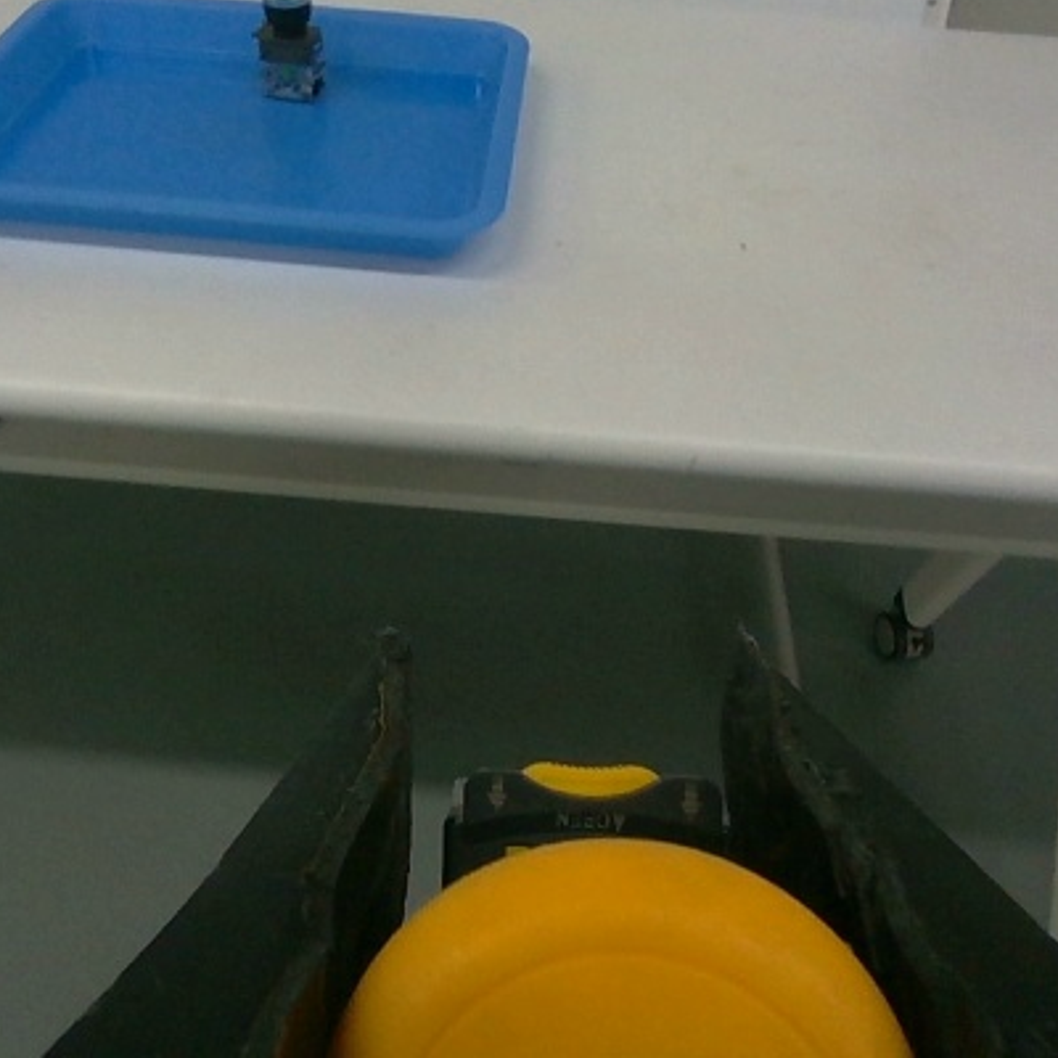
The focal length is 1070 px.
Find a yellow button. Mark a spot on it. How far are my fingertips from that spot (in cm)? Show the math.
Where the fingertips would meet: at (569, 682), depth ~ 10.1 cm
Yellow button: at (614, 964), depth ~ 6.5 cm
Ahead = object depth - fingertip depth = 6.5 - 10.1 = -3.6 cm
Right of the fingertips ~ 0.0 cm
Down from the fingertips ~ 0.9 cm
Straight-line distance = sqrt(ahead**2 + right**2 + down**2) = sqrt((-3.6)**2 + 0.0**2 + 0.9**2) = 3.7 cm
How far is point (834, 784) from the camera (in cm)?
7.7
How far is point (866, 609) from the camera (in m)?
1.35
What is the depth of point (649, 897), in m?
0.07
